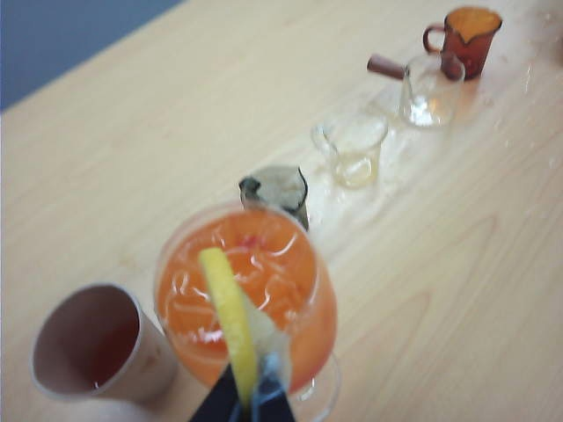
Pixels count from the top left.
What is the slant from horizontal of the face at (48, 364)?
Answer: 81°
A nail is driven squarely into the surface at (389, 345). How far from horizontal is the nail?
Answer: 90°
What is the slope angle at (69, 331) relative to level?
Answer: 82°
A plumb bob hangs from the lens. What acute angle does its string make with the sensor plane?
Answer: 55°
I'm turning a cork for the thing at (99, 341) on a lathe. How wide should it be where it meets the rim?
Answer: 69 mm
